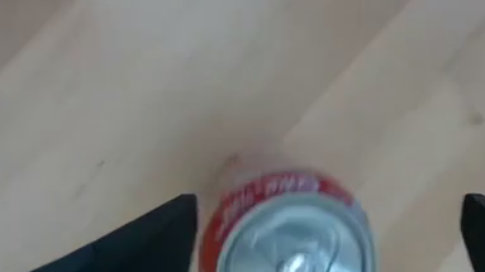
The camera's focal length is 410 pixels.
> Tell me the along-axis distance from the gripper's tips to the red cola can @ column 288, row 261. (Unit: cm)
2.2 centimeters
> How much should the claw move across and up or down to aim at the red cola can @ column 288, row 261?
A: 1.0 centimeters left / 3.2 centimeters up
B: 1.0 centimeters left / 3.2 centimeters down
B
